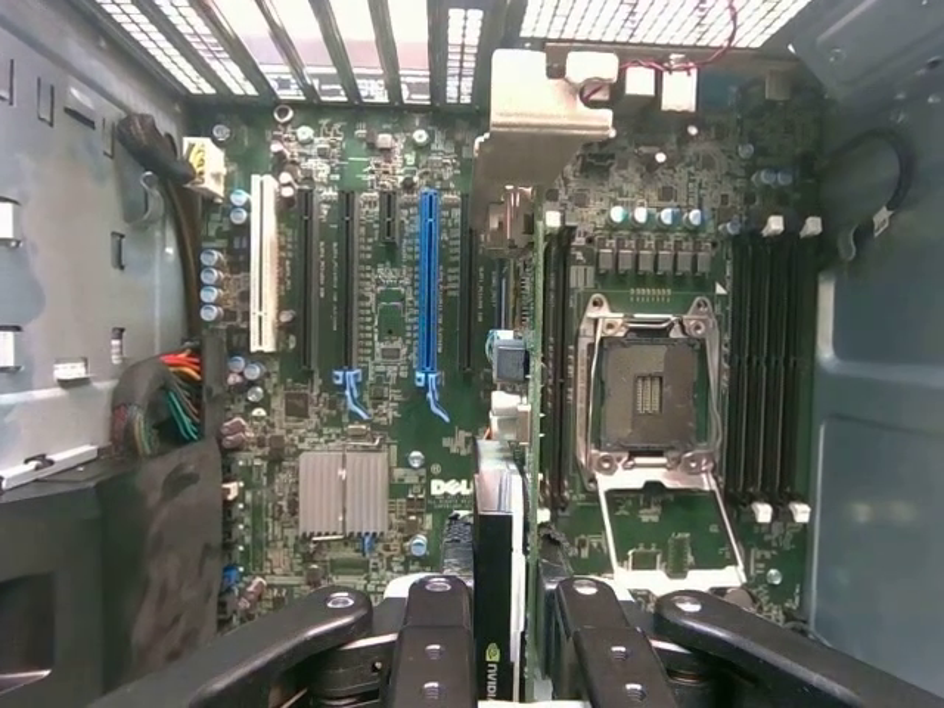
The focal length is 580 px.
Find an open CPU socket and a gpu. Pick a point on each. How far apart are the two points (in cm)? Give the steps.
Open CPU socket: pixel (651, 390), depth ≈ 30.5 cm
Gpu: pixel (499, 561), depth ≈ 12.5 cm
Gap in the image plane ≈ 9.3 cm
Depth gap = 30.5 − 12.5 = 18.0 cm
Total distance = √(gap in the image plane² + depth gap²) = √(9.3² + 18.0²) = 20.3 cm
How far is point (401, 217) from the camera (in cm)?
29.6
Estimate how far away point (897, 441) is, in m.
0.255
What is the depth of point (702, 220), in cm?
30.3
